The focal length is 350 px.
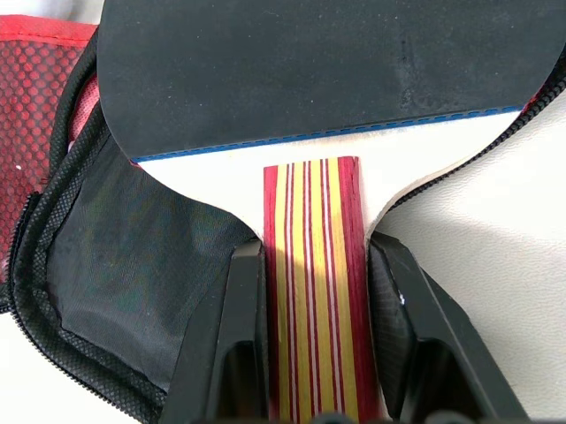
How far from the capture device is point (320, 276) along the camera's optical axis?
0.07 meters

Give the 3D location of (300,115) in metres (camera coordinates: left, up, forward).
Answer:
(-0.006, 0.027, 0.098)

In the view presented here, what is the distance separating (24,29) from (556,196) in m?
0.21

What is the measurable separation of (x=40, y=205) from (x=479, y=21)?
0.16 meters

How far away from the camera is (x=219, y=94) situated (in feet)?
0.35

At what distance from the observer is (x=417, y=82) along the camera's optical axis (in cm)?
9.3

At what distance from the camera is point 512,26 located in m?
0.09

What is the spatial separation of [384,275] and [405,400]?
0.075 feet

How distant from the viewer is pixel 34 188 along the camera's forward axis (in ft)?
0.46

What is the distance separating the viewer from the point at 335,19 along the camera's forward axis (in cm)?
10.3

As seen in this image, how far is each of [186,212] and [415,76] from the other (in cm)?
8.3

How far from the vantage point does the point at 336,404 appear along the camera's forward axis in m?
0.07

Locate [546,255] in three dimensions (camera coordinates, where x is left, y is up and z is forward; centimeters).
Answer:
(-7.9, -1.3, 10.2)

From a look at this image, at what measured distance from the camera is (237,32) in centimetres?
11.0

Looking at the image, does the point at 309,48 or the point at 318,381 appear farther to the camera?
the point at 309,48

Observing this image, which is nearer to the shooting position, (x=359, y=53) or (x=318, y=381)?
(x=318, y=381)
